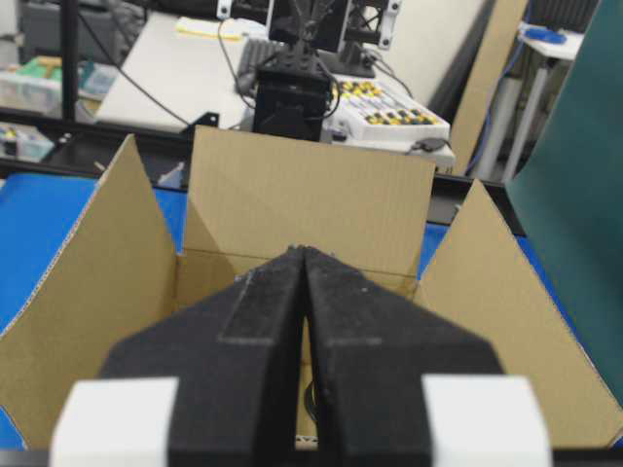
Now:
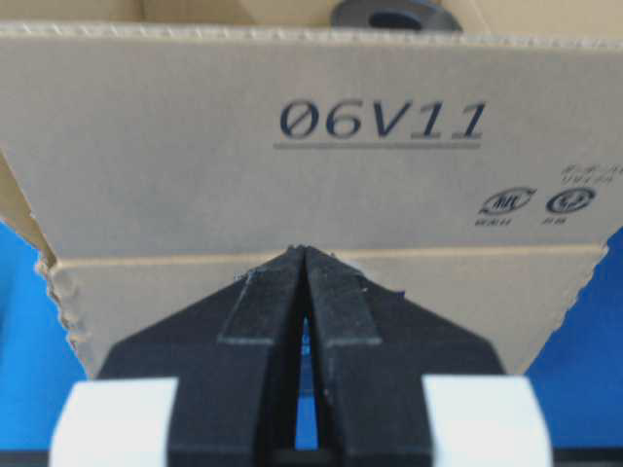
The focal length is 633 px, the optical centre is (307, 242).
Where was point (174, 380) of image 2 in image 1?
on the gripper
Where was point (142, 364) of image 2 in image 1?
on the gripper
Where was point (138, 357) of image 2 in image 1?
on the gripper
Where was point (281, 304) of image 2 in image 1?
on the gripper
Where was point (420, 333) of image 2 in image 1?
on the gripper
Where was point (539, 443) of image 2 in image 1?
on the gripper
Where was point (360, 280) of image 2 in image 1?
on the gripper
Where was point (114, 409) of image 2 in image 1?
on the gripper
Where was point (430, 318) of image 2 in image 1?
on the gripper
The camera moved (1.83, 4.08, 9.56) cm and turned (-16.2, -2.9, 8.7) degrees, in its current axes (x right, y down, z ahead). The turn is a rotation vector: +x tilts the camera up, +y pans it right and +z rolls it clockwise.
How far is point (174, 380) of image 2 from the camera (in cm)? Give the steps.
In image 1: it moves with the camera, so can't triangulate
Depth: about 8.5 cm
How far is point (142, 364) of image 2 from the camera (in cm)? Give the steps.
In image 1: it moves with the camera, so can't triangulate
Depth: about 9.0 cm
